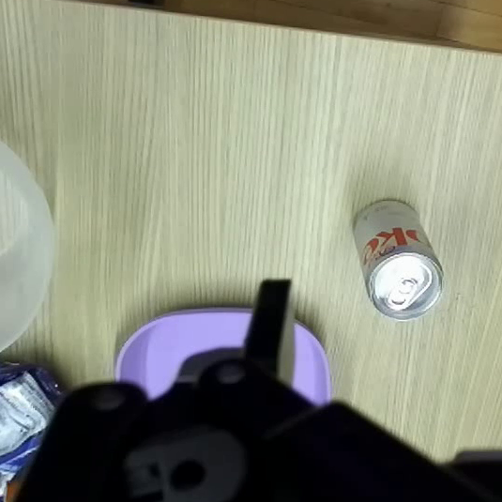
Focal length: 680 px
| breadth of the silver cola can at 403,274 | 0.05 metres. |
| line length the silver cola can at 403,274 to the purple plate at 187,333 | 0.23 metres. |
